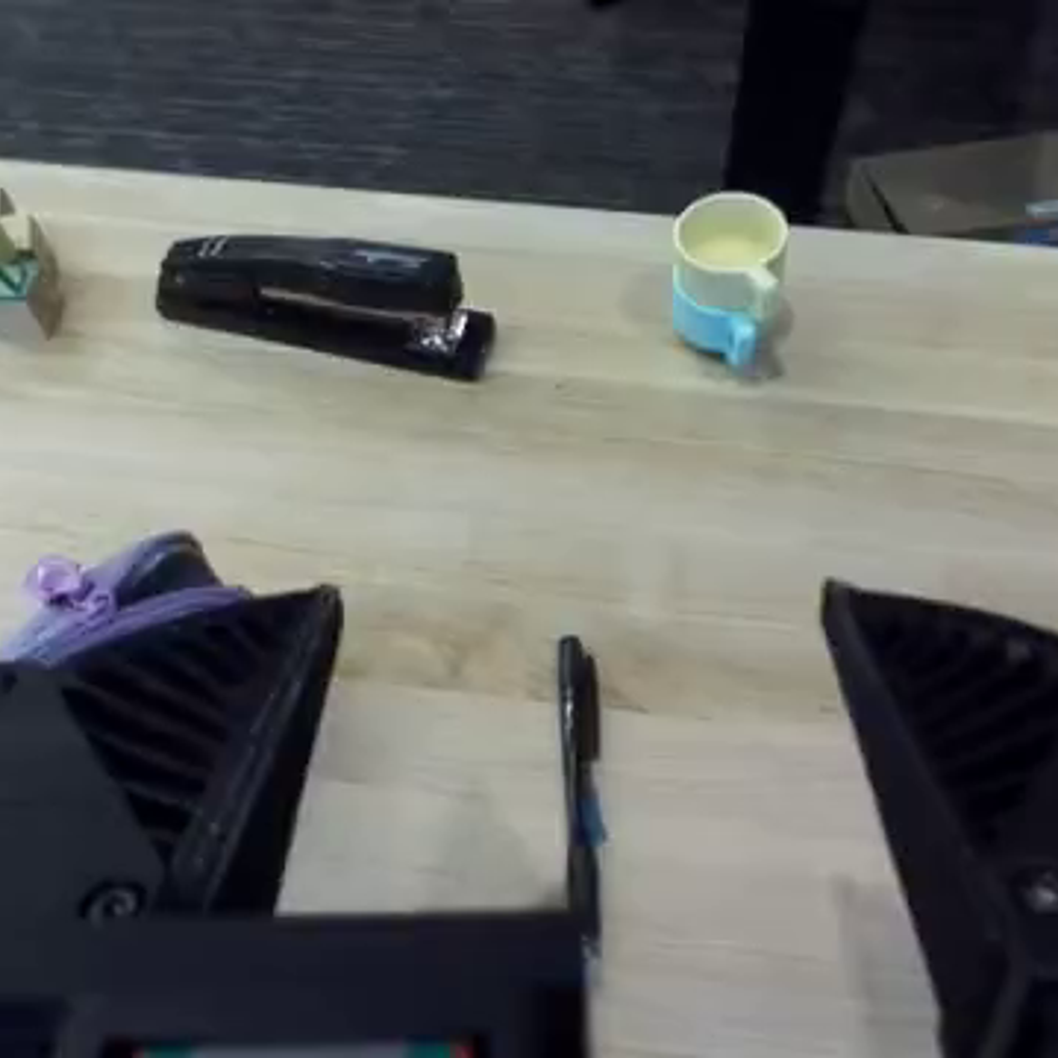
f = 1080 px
(1) Need the bigger of the cup and the stapler seen at (x=357, y=298).
Solution: The stapler
(2) Could a parallel gripper set to 3 cm close around the cup?
Solution: No
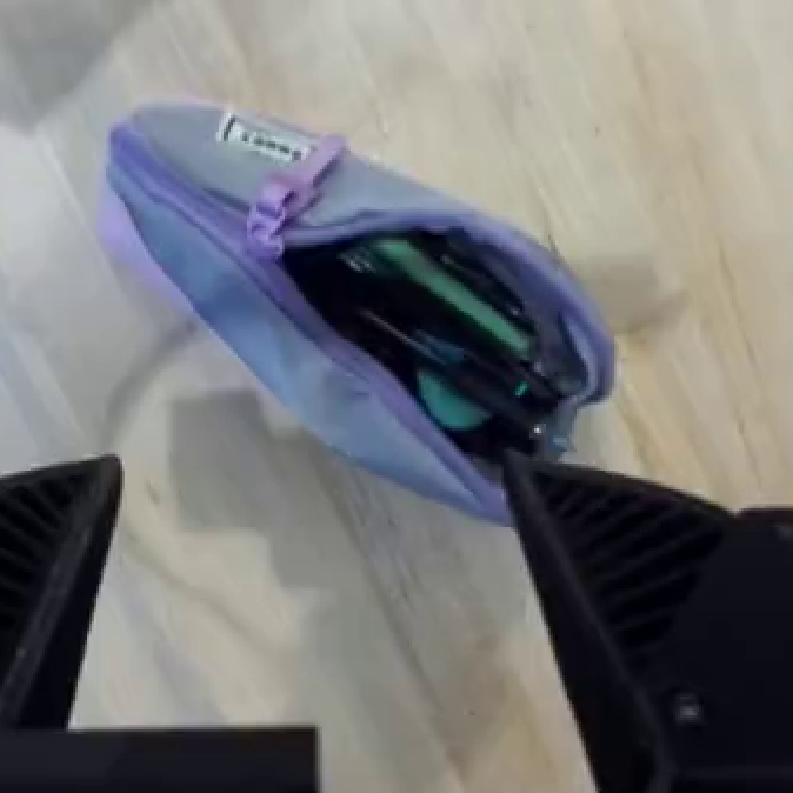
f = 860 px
(3) Could a parallel gripper set to 6 cm close around the bag?
Solution: No
